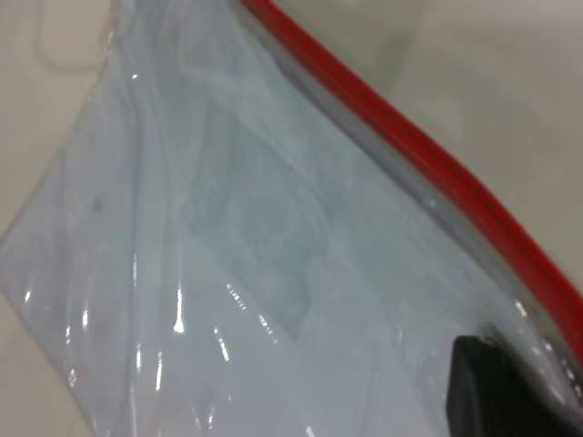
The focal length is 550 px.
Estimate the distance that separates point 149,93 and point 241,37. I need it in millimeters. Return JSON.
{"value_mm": 64}
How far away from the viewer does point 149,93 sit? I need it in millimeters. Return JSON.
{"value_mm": 317}
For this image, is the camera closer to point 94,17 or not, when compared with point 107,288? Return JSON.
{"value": false}
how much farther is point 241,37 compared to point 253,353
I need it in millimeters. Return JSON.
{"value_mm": 46}
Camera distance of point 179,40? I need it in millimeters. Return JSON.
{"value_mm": 314}
